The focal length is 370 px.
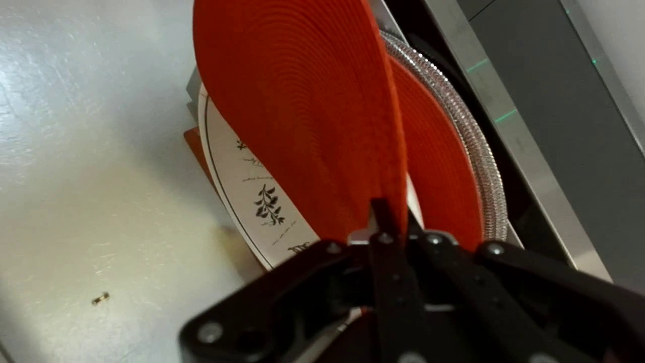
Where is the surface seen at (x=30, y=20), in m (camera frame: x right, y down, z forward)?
(-0.437, -0.241, 0.551)

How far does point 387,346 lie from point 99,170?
609mm

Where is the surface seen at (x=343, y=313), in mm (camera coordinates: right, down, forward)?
(6, 44, 123)

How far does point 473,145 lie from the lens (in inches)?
11.07

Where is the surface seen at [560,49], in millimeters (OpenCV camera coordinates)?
(271, -153, 424)

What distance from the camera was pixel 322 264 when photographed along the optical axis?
0.365ft

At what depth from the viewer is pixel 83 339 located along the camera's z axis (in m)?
0.516

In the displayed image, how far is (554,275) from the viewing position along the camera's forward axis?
0.106 metres

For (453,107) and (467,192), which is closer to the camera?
(453,107)

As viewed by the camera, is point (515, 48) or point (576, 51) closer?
point (576, 51)

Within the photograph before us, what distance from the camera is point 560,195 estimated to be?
0.981 feet

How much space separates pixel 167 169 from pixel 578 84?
590 millimetres

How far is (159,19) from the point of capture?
2.147 feet

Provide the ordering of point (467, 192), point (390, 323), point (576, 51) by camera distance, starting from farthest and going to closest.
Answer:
point (576, 51), point (467, 192), point (390, 323)

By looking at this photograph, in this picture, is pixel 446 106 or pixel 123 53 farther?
pixel 123 53

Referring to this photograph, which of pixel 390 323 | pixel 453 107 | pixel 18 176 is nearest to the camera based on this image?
pixel 390 323

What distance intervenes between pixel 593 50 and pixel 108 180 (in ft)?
2.203

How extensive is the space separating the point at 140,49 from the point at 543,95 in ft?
2.025

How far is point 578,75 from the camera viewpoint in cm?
42.2

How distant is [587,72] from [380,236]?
1.387ft

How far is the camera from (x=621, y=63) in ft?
1.467

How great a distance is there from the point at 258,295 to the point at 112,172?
22.41 inches

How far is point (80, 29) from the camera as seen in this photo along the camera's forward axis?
23.03 inches
